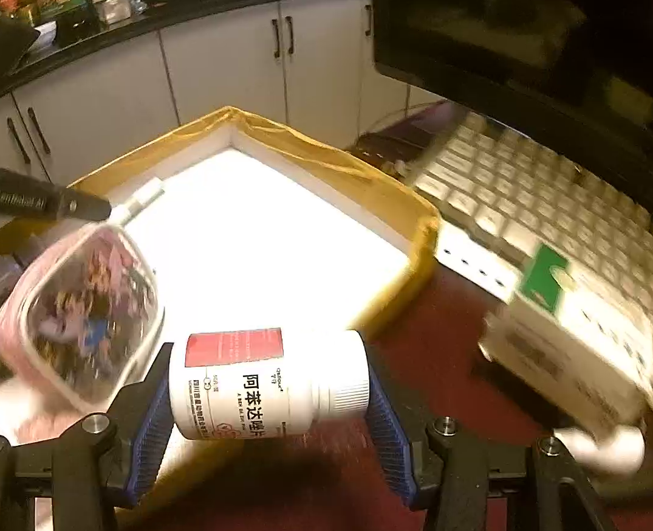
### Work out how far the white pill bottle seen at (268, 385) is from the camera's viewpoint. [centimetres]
I'd estimate 9.4 cm.

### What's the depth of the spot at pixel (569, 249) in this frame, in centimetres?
Close to 22.6 cm.

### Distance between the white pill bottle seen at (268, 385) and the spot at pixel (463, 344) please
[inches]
The distance is about 6.0 in.

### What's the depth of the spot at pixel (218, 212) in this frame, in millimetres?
Looks like 270 mm.

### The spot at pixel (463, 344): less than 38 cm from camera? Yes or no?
Yes

